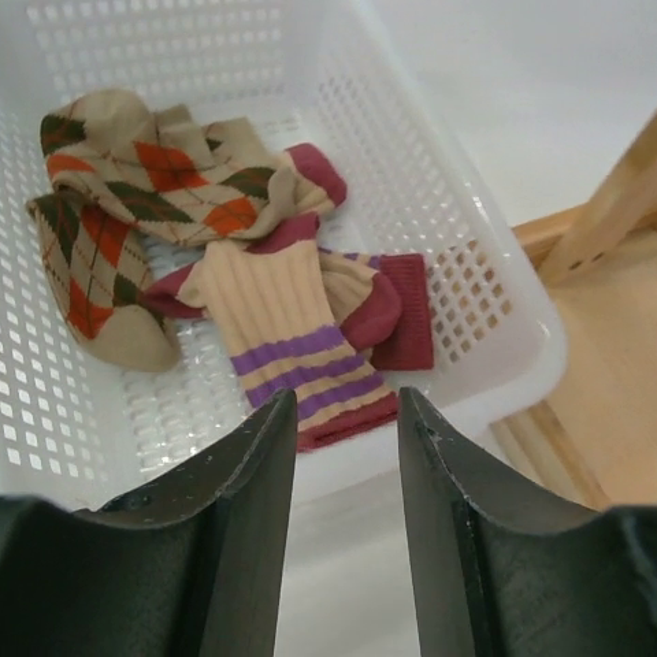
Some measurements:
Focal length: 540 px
Operator: how far sideways is the white basket seen at (x=511, y=363) from the tool tip
In centimeters, please. Don't guess: give None if it isn't shown.
Robot: right by 8.4 centimetres
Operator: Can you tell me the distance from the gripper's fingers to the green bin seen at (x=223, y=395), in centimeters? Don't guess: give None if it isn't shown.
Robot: None
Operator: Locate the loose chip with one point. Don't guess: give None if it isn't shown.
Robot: None
